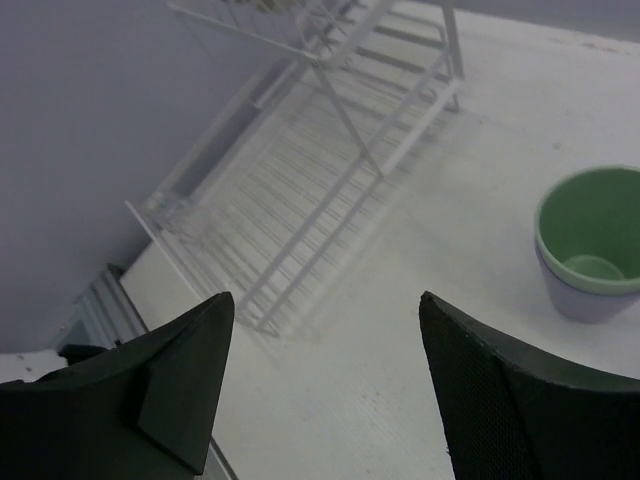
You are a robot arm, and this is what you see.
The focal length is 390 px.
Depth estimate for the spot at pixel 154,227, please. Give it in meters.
0.573
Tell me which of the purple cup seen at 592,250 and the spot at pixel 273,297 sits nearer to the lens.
purple cup seen at 592,250
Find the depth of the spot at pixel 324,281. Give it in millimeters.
513
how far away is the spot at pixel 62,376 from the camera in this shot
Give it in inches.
2.8
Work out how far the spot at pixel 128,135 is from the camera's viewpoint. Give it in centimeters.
63.0
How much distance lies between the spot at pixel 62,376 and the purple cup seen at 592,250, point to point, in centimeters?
41.2
